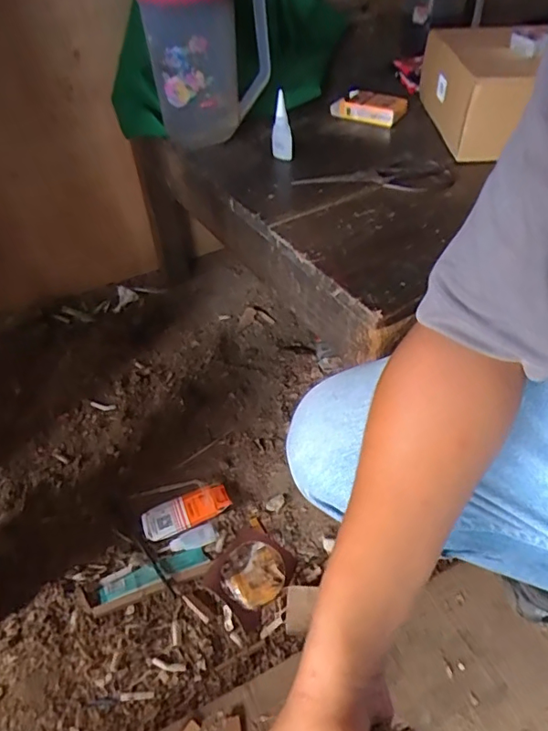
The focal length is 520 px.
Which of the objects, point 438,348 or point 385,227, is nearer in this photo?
point 438,348

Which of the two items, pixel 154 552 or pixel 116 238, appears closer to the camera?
pixel 154 552

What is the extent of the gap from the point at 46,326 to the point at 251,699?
0.748 metres

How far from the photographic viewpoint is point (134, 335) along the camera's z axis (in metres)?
1.019

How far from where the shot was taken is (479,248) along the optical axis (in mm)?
321

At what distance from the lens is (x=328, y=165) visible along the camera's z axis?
0.825 meters

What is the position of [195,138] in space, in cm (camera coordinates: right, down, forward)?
(-11.8, -34.2, 78.5)

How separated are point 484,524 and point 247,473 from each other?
18.32 inches

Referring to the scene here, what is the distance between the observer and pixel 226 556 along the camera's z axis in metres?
0.706

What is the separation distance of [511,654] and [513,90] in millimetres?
697

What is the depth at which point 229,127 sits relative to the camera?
0.826 metres

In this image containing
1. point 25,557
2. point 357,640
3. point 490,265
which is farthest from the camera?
point 25,557

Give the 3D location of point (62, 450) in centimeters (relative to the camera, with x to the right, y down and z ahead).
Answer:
(-33.6, 13.4, 82.7)

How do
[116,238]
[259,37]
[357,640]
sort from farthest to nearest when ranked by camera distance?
1. [116,238]
2. [259,37]
3. [357,640]

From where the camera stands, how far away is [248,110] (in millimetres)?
837

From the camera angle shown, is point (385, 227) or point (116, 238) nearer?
point (385, 227)

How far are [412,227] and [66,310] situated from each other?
69.3 centimetres

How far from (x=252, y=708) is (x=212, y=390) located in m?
0.495

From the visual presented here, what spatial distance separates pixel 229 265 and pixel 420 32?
2.089 ft

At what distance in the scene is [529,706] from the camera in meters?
0.544

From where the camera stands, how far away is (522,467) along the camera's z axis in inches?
14.68

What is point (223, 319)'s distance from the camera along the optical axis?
1.055m

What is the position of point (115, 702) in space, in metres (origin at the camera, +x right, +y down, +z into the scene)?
(-0.180, 0.382, 0.590)
